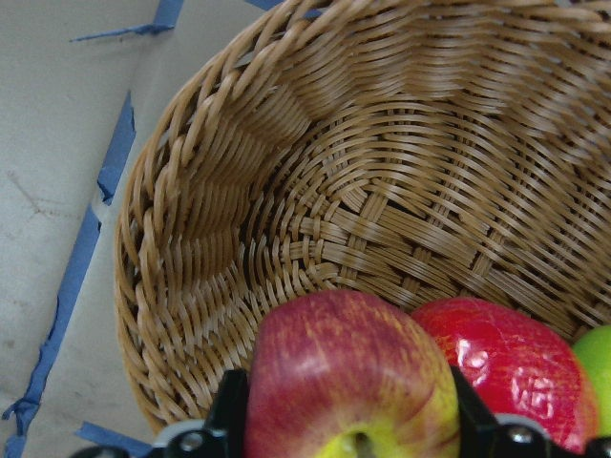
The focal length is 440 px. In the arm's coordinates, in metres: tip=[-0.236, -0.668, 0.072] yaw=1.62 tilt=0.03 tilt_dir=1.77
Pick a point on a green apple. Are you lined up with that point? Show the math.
Green apple: at (593, 348)
Where the gripper would land: (341, 391)
Error right in the image ~ 0.113 m
Error up in the image ~ 0.002 m
Image right, in the arm's axes = (cos(yaw), sin(yaw)) = (cos(1.62), sin(1.62)) = (-0.049, 0.999)
Image up, in the arm's axes = (-sin(yaw), cos(yaw)) = (-0.999, -0.049)
Move = error right * image right + error up * image up = 0.113 * (-0.049, 0.999) + 0.002 * (-0.999, -0.049) = (-0.008, 0.113) m
Goal = tip + move = (-0.236, -0.668) + (-0.008, 0.113) = (-0.244, -0.555) m
Length of the move = sqrt((-0.008)**2 + 0.113**2) = 0.113 m
Lined up (within 0.02 m)? 0.113 >= 0.02, so no
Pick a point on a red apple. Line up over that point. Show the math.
Red apple: at (347, 372)
Where the gripper would land: (341, 391)
Error right in the image ~ -0.002 m
Error up in the image ~ 0.022 m
Image right, in the arm's axes = (cos(yaw), sin(yaw)) = (cos(1.62), sin(1.62)) = (-0.049, 0.999)
Image up, in the arm's axes = (-sin(yaw), cos(yaw)) = (-0.999, -0.049)
Move = error right * image right + error up * image up = -0.002 * (-0.049, 0.999) + 0.022 * (-0.999, -0.049) = (-0.022, -0.003) m
Goal = tip + move = (-0.236, -0.668) + (-0.022, -0.003) = (-0.258, -0.671) m
Length of the move = sqrt((-0.022)**2 + (-0.003)**2) = 0.022 m
Lined up already (within 0.02 m)? 0.022 >= 0.02, so no
